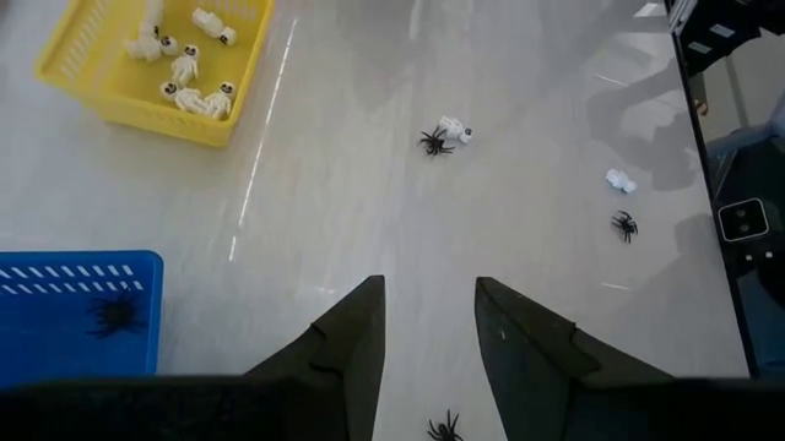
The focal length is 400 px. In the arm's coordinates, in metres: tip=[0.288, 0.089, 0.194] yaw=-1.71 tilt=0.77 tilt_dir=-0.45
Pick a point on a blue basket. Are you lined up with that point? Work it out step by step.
Blue basket: at (50, 281)
Going straight down, the gripper lands at: (332, 347)
Gap right in the image ≈ -0.167 m
Gap up in the image ≈ 0.029 m
Image right, in the arm's axes = (cos(yaw), sin(yaw)) = (cos(-1.71), sin(-1.71)) = (-0.139, -0.990)
Image up, in the arm's axes = (-sin(yaw), cos(yaw)) = (0.990, -0.139)
Move = gap right × image right + gap up × image up = -0.167 × (-0.139, -0.990) + 0.029 × (0.990, -0.139) = (0.052, 0.161) m
New position = tip + move = (0.288, 0.089) + (0.052, 0.161) = (0.340, 0.250) m
Length of the move = √(0.052² + 0.161²) = 0.169 m
Lined up (within 0.02 m)? 0.169 ≥ 0.02, so no
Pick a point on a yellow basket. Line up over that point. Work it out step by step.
Yellow basket: at (113, 81)
Going straight down, the gripper lands at: (332, 347)
Gap right in the image ≈ -0.176 m
Gap up in the image ≈ 0.182 m
Image right, in the arm's axes = (cos(yaw), sin(yaw)) = (cos(-1.71), sin(-1.71)) = (-0.139, -0.990)
Image up, in the arm's axes = (-sin(yaw), cos(yaw)) = (0.990, -0.139)
Move = gap right × image right + gap up × image up = -0.176 × (-0.139, -0.990) + 0.182 × (0.990, -0.139) = (0.205, 0.149) m
New position = tip + move = (0.288, 0.089) + (0.205, 0.149) = (0.493, 0.238) m
Length of the move = √(0.205² + 0.149²) = 0.253 m
Lined up to begin with (within 0.02 m)? 0.253 ≥ 0.02, so no
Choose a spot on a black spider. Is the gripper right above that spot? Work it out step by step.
Black spider: at (115, 311)
Going straight down, the gripper lands at: (332, 347)
Gap right in the image ≈ -0.140 m
Gap up in the image ≈ 0.017 m
Image right, in the arm's axes = (cos(yaw), sin(yaw)) = (cos(-1.71), sin(-1.71)) = (-0.139, -0.990)
Image up, in the arm's axes = (-sin(yaw), cos(yaw)) = (0.990, -0.139)
Move = gap right × image right + gap up × image up = -0.140 × (-0.139, -0.990) + 0.017 × (0.990, -0.139) = (0.036, 0.136) m
New position = tip + move = (0.288, 0.089) + (0.036, 0.136) = (0.324, 0.225) m
Length of the move = √(0.036² + 0.136²) = 0.141 m
Lined up (within 0.02 m)? 0.141 ≥ 0.02, so no
